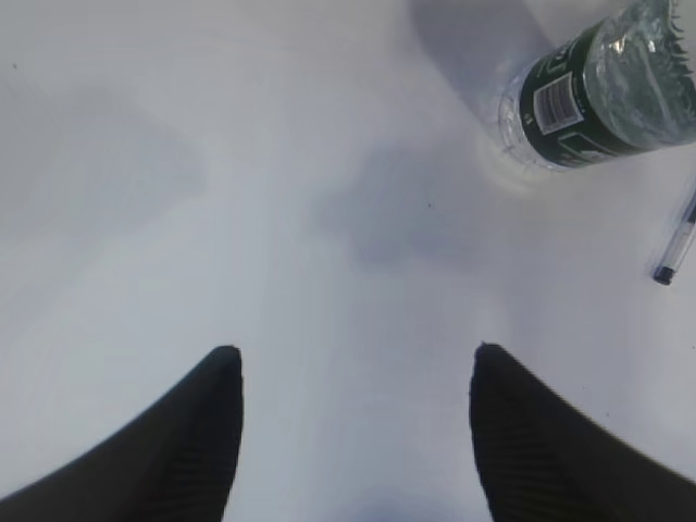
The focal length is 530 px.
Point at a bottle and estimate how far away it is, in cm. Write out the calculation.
Pixel: (612, 97)
Edges: (589, 28), (618, 156)
Apparent span = √((618 − 589)² + (156 − 28)²) = 131 px
Real span ≈ 5.3 cm
Distance = focal length × real span ÷ apparent span = 530 × 5.3 ÷ 131 = 21.4 cm
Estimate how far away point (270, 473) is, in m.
0.265
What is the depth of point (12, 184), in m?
0.240
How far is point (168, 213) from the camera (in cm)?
25.3
